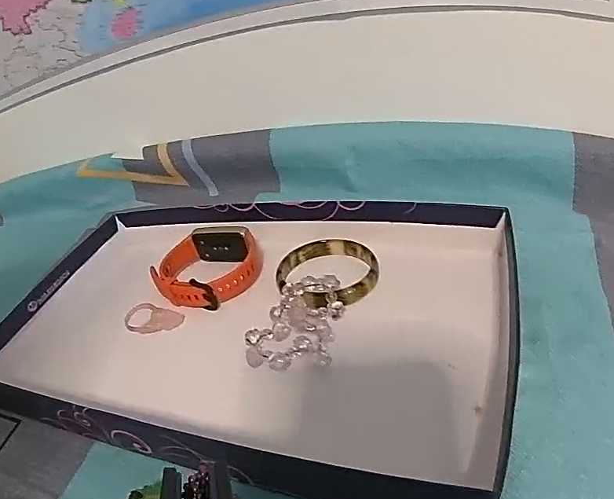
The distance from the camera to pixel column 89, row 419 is 19.4 cm.
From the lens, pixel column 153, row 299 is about 30.7 cm away.
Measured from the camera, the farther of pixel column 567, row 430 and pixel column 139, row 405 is pixel column 139, row 405.
